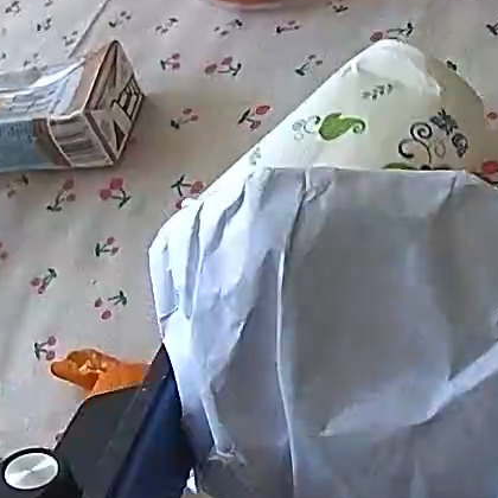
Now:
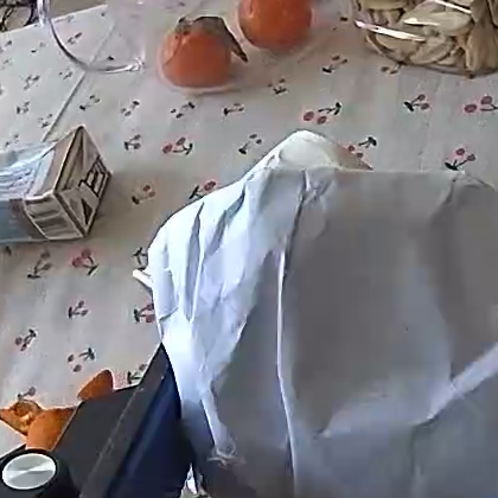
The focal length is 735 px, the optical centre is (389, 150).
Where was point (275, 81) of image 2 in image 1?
out of view
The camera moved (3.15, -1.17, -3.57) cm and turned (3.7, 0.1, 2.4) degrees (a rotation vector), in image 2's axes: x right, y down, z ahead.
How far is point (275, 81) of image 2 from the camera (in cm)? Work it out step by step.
Match in image 1: out of view, so can't triangulate
Depth by eye ≈ 38.2 cm
